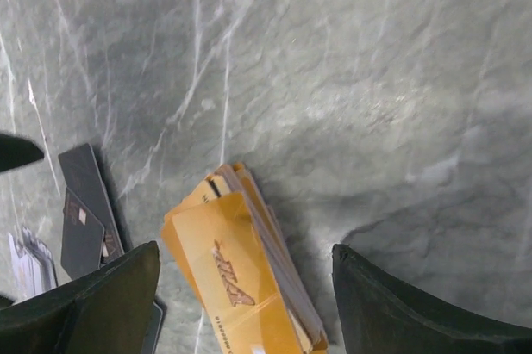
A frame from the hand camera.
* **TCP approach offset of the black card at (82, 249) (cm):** 7.9
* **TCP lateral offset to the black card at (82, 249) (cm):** 13.2 left
